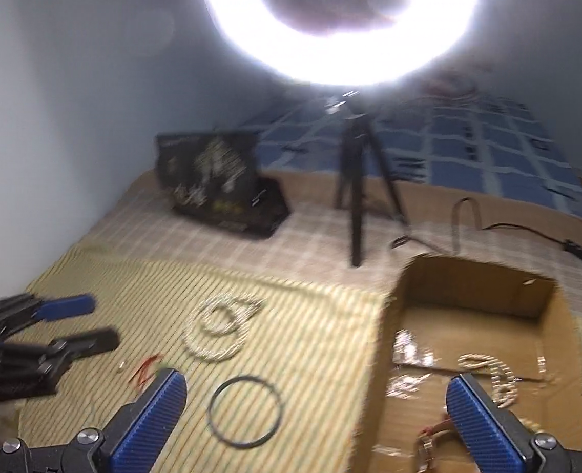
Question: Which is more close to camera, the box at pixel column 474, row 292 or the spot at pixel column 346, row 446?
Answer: spot at pixel column 346, row 446

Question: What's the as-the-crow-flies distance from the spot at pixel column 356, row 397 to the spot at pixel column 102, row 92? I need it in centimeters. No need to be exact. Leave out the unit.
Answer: 72

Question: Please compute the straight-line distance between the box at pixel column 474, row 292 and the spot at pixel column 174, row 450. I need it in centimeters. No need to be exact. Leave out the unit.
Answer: 33

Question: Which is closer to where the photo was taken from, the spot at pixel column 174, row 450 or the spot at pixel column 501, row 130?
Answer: spot at pixel column 174, row 450

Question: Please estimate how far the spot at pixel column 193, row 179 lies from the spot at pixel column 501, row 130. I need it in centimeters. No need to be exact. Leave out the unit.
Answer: 87

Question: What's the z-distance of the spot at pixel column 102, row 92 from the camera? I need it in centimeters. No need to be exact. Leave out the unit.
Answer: 55

